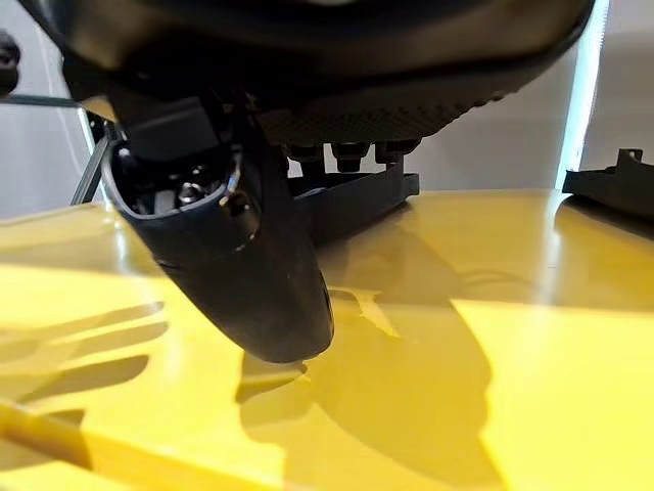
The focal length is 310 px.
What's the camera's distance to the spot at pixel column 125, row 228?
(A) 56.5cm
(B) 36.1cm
B
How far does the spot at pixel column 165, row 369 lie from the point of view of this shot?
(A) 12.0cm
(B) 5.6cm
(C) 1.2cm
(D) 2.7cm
A
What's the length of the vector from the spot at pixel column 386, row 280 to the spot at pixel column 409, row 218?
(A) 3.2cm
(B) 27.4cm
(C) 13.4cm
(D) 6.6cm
C
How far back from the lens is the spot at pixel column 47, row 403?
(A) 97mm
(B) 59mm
A
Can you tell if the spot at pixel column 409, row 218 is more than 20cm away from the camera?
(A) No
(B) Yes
B
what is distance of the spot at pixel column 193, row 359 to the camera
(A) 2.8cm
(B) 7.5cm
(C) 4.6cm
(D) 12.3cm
D
